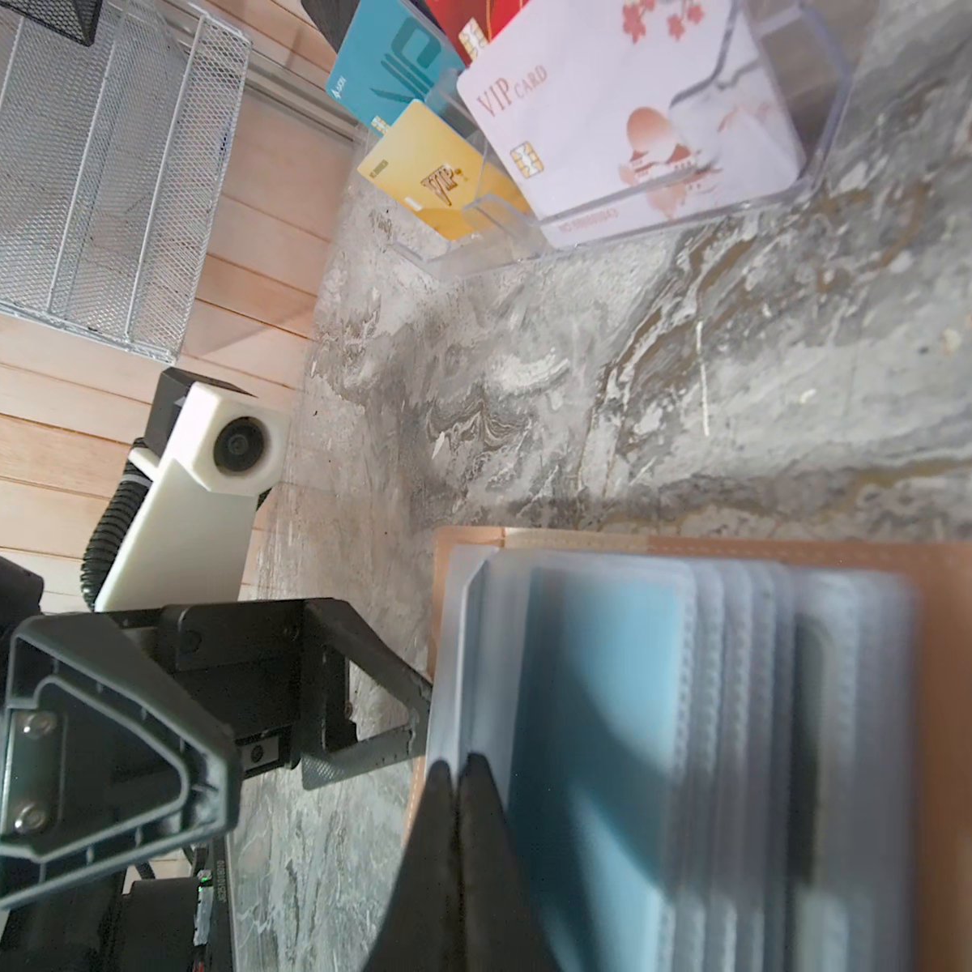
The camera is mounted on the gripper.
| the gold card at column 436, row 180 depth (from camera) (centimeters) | 22.3 |
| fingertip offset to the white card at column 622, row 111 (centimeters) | right 4.1, up 10.2, forward 8.6 |
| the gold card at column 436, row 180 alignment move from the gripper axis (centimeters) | left 0.4, up 8.9 |
